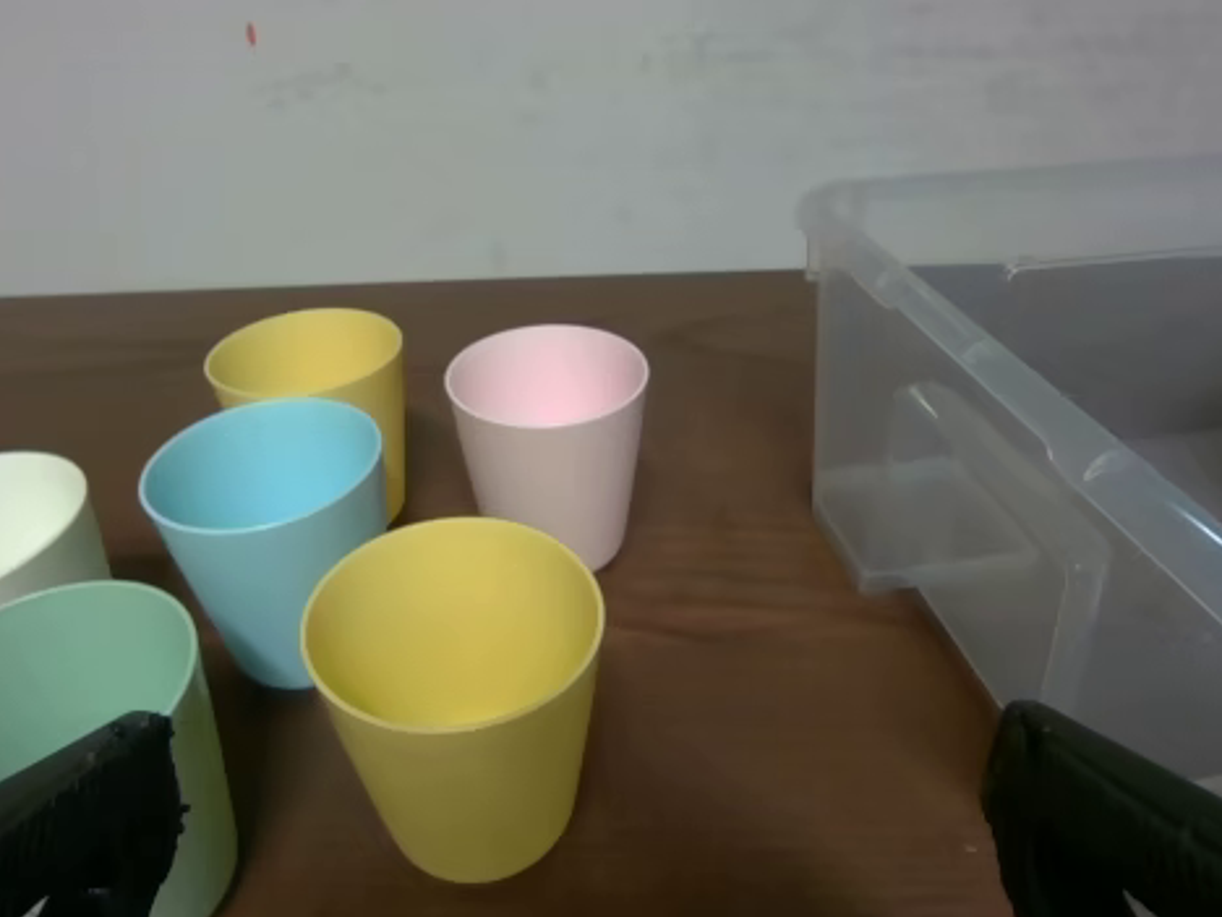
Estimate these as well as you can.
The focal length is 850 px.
If you covered the right half of this photo with your hand, would most of the container located at (1061, 304) still be visible?
no

Loading items starting from the right side of the image, is the green cup located at (79, 657) loaded after or before the yellow cup located at (458, 610)?
after

Suppose something hits the yellow cup located at (458, 610) on the side opposite the green cup located at (79, 657). Does the yellow cup located at (458, 610) move right or left in the image?
left

